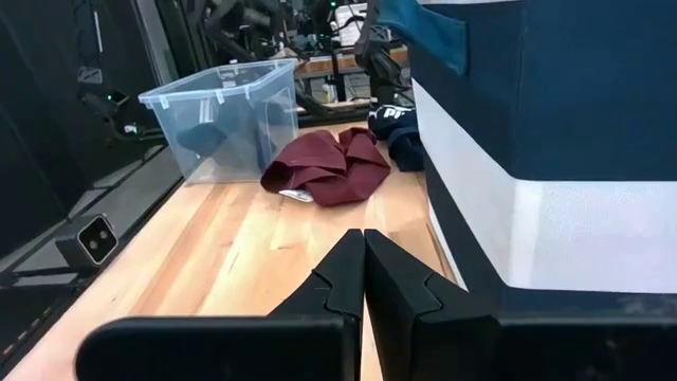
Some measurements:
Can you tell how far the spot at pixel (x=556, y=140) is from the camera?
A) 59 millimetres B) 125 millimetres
B

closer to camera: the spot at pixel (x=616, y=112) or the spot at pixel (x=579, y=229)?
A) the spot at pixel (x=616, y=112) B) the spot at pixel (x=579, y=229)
A

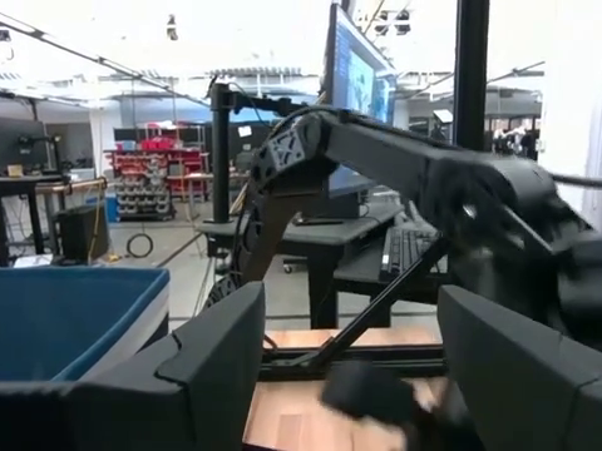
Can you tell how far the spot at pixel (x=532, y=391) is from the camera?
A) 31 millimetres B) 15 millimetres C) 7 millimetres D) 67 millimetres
D

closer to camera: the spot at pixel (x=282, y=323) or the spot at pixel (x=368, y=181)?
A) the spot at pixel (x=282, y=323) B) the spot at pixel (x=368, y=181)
B

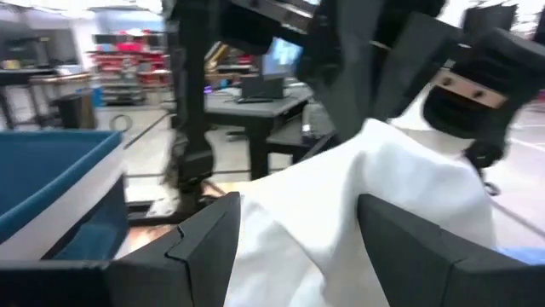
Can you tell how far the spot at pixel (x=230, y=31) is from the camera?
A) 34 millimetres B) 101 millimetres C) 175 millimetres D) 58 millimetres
C

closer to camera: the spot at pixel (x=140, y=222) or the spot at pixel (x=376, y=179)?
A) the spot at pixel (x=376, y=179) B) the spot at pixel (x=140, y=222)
A

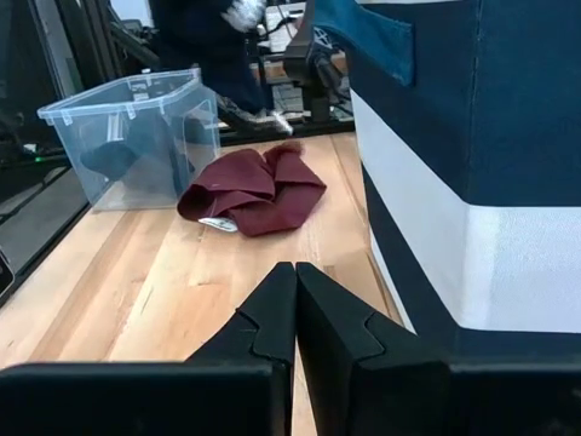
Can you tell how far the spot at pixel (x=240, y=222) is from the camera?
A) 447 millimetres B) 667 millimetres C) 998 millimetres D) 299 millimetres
A

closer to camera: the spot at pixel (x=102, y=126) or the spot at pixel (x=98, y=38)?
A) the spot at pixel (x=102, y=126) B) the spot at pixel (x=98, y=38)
A

